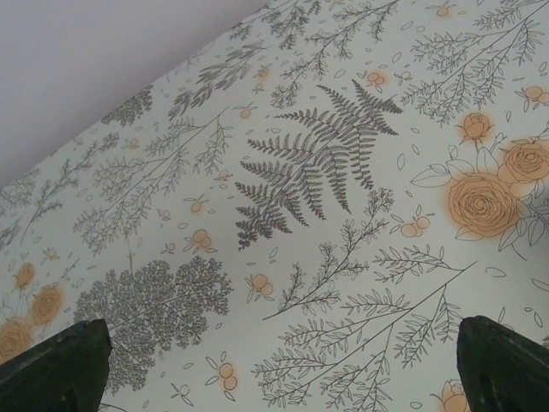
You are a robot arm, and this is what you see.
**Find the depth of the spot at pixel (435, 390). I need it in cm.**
Around 20.6 cm

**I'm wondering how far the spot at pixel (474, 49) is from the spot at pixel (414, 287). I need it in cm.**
Around 18.4 cm

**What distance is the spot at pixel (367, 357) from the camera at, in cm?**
Around 22.1 cm

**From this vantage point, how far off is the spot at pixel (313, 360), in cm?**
Around 22.9 cm

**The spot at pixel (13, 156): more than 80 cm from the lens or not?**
No

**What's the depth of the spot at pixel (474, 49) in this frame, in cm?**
Around 27.3 cm

